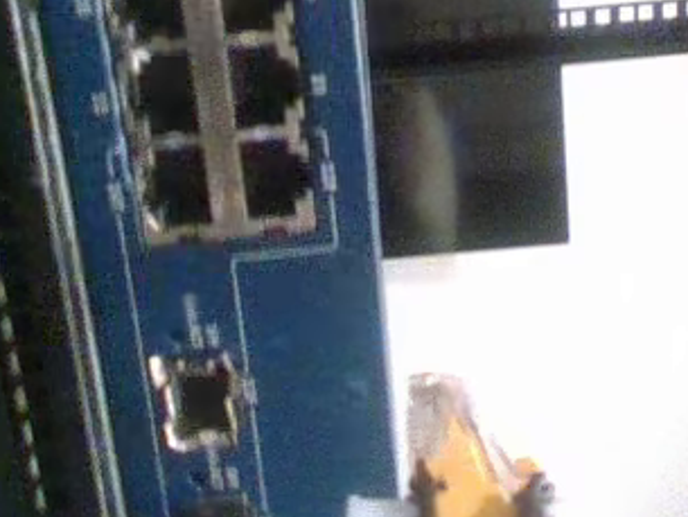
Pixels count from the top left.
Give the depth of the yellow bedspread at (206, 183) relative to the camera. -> I don't see the yellow bedspread anywhere in the frame.
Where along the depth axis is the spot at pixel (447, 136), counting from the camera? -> 300.6 centimetres
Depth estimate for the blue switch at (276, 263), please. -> 21.3 centimetres
